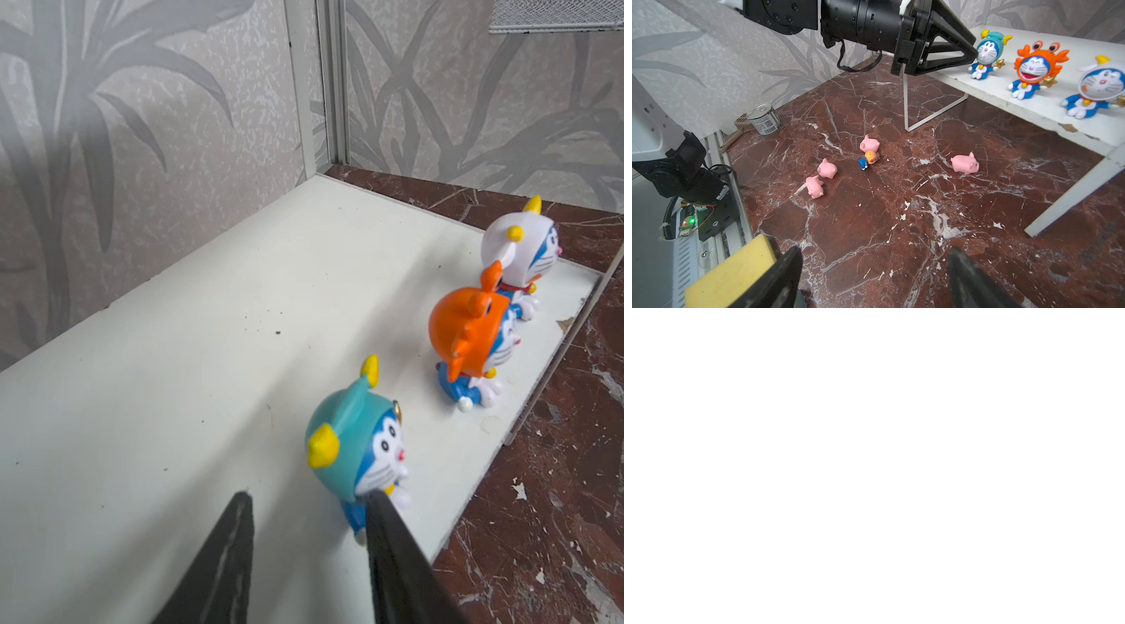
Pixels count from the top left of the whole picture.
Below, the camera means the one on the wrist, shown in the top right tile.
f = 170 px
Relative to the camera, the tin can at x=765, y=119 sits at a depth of 19.9 in.
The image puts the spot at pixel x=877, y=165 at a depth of 15.1 in.
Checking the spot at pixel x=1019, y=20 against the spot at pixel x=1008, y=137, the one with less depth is the spot at pixel x=1008, y=137.
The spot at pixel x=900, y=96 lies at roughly 21.5 in from the camera.
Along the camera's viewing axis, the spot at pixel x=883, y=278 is 9.8 in out.
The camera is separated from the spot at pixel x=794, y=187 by 15.2 in.
